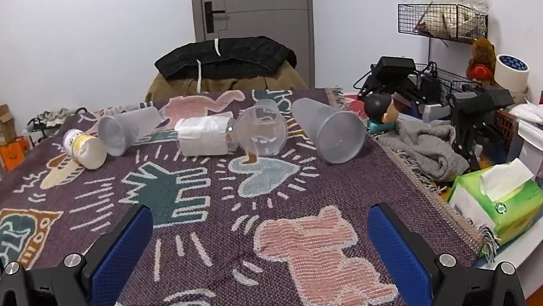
Operator: the white-wrapped cup at column 206, row 136 broader than 0.2m
Yes or no?
Robot: No
Operator: how far between the black jacket at column 226, row 58 and the white-wrapped cup at column 206, row 136
Use a full sentence.
Robot: In the real scene, the black jacket at column 226, row 58 and the white-wrapped cup at column 206, row 136 are separated by 0.503m, point to point.
